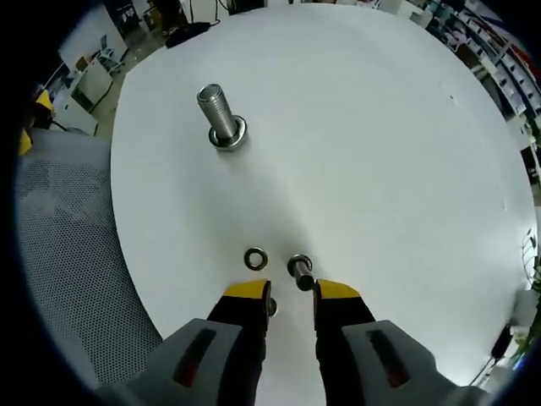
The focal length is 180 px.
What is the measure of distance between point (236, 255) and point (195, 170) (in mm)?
93

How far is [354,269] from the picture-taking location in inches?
5.52

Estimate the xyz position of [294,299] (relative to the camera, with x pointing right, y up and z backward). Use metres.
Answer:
(0.011, -0.082, -0.136)

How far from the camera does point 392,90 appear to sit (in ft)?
0.607

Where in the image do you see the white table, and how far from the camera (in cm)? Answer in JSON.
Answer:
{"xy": [381, 136], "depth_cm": 16.7}

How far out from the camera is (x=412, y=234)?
144 millimetres

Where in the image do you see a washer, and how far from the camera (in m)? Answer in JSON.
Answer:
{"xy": [255, 257], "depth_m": 0.144}

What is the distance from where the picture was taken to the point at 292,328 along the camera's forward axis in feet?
0.427

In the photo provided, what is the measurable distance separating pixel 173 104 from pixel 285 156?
0.589ft

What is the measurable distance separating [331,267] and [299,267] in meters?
0.034

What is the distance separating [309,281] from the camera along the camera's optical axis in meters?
0.102

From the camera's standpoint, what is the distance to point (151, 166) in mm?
166

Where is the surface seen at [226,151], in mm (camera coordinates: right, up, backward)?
(-54, 50, -165)

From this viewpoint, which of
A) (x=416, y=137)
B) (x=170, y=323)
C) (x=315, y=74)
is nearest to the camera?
(x=170, y=323)

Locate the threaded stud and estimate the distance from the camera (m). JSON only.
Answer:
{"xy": [218, 114], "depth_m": 0.118}

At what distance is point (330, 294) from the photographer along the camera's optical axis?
0.088 metres

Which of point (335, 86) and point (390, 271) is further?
point (335, 86)

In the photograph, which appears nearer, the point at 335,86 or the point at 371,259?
the point at 371,259

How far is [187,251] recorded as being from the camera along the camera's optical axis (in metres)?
0.146

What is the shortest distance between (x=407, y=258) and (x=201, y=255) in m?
0.198
